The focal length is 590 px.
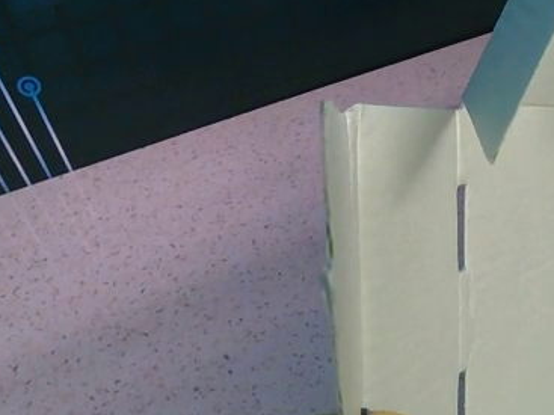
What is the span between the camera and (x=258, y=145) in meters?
0.547

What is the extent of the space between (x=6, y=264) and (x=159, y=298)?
13.7cm

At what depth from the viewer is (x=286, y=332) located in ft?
1.239

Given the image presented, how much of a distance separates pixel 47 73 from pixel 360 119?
464 millimetres

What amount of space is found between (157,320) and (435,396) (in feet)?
0.989

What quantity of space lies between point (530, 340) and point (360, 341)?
0.086 metres

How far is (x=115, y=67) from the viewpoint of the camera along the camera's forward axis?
1.726ft

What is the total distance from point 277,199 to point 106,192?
0.503ft

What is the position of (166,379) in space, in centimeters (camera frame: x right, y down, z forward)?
(-6.7, 10.6, 36.7)

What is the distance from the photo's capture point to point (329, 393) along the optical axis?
1.112ft

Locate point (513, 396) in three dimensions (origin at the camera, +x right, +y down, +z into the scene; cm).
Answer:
(6.8, 5.4, 15.9)

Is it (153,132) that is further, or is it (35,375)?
(153,132)

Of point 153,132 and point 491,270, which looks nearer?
point 491,270

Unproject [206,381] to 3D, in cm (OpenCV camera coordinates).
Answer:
(-4.3, 10.6, 36.2)

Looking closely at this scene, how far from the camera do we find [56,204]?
52.5cm

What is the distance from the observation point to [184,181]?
1.709 feet

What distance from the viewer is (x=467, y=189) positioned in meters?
0.133

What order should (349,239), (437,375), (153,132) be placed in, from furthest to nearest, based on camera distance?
(153,132) → (437,375) → (349,239)

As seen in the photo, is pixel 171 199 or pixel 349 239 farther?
pixel 171 199

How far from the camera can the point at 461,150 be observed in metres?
0.130

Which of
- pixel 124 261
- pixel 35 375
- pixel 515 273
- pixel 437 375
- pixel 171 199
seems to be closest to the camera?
pixel 437 375

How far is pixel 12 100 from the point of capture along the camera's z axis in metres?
0.511

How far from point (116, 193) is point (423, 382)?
1.429ft
